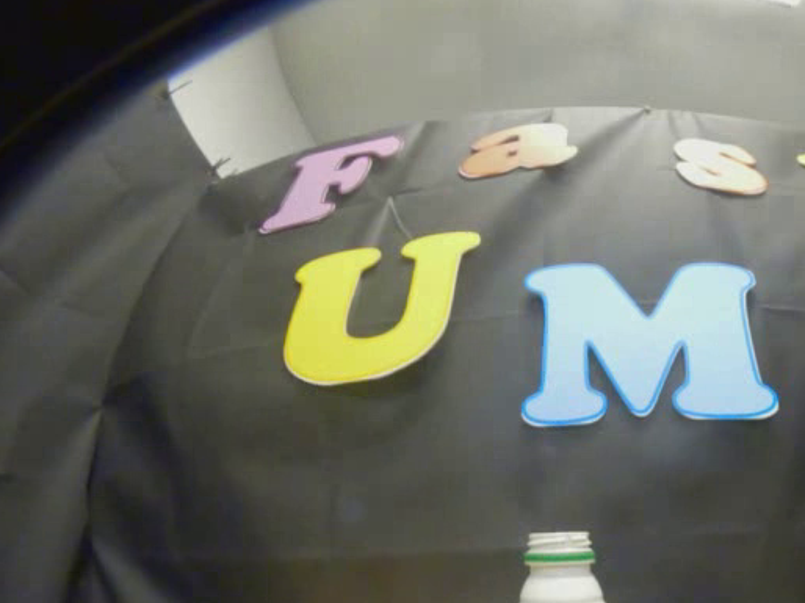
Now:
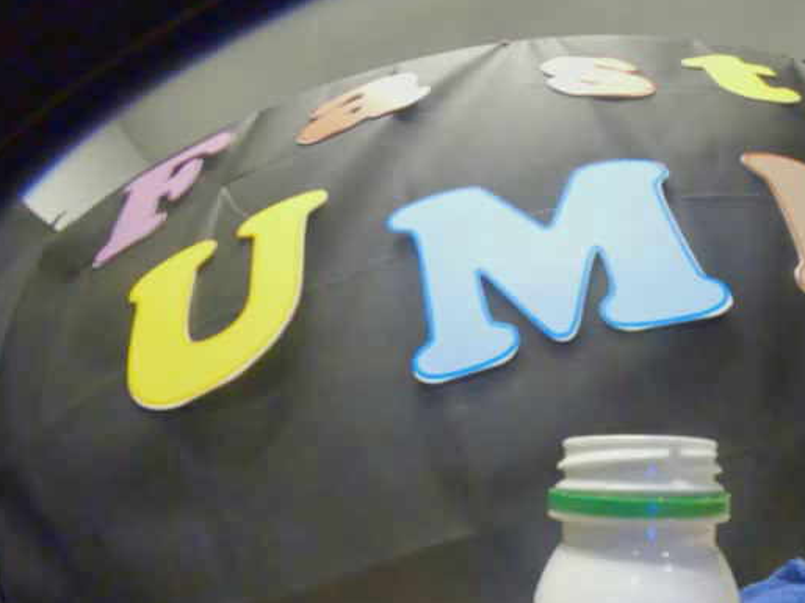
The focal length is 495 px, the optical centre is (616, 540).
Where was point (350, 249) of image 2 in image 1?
[492, 294]
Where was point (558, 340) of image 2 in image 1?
[635, 415]
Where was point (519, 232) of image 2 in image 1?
[625, 316]
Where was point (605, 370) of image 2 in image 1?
[666, 446]
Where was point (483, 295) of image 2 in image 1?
[587, 363]
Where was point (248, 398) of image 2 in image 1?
[385, 395]
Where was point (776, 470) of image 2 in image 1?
[786, 555]
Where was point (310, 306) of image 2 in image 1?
[452, 334]
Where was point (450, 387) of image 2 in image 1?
[545, 431]
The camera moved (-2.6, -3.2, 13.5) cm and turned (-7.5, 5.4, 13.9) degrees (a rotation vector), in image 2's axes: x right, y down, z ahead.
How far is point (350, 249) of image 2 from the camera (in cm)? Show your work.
Match in image 1: (492, 294)
Lens distortion: too large to triangulate
Estimated depth ≈ 42.7 cm
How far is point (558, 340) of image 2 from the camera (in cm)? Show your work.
Match in image 1: (635, 415)
Lens distortion: too large to triangulate
Estimated depth ≈ 46.9 cm
